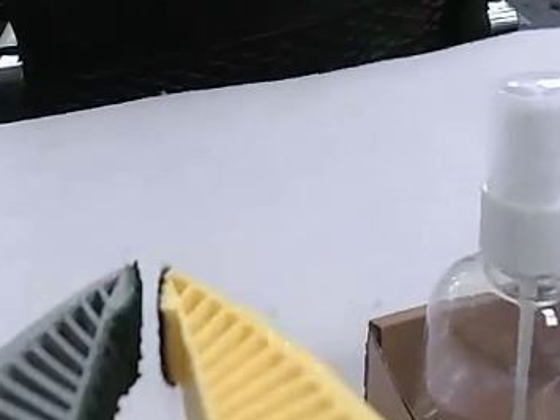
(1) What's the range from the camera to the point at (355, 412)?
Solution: Looks like 99 mm.
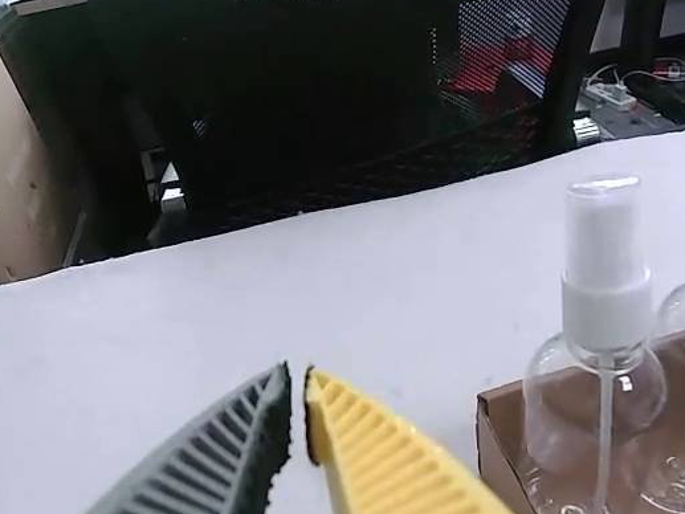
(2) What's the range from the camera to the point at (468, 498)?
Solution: Looks like 93 mm.
